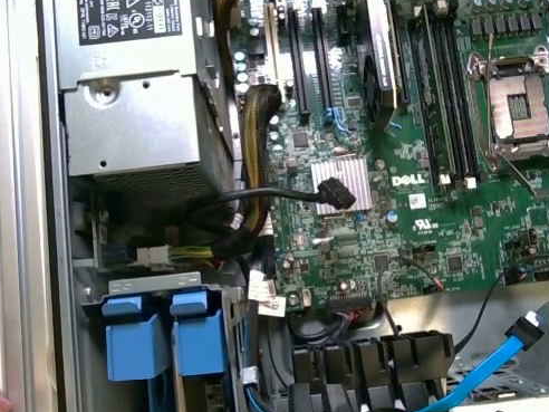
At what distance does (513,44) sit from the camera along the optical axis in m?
0.368

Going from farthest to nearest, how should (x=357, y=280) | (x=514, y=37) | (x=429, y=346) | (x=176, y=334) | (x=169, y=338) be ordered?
(x=514, y=37)
(x=357, y=280)
(x=429, y=346)
(x=169, y=338)
(x=176, y=334)

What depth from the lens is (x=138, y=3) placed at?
0.721ft

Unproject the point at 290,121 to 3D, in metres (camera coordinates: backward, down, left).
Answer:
(-0.363, -0.069, -0.013)

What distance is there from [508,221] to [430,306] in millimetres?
92

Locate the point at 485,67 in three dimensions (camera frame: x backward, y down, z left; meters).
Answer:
(-0.362, -0.114, -0.174)

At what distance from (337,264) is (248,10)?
0.225 meters

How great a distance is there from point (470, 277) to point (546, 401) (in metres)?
0.109

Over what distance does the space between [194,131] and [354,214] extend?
0.175 metres

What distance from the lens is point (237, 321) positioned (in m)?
0.245

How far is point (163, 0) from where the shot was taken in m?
0.220

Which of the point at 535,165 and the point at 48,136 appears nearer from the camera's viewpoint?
the point at 48,136

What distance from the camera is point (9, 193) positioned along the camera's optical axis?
1.254 feet

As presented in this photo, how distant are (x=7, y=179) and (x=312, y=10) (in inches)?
11.74

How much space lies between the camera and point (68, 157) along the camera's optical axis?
0.211m

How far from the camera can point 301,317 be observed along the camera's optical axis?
33.9 centimetres

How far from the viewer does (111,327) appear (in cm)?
20.3

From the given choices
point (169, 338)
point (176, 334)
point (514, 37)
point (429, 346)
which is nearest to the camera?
point (176, 334)

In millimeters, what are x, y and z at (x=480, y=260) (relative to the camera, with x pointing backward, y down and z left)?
(-340, 43, -163)

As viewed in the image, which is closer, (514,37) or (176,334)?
(176,334)

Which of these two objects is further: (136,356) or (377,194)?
(377,194)

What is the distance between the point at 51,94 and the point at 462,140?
0.289 metres

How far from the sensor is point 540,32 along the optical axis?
0.371 m
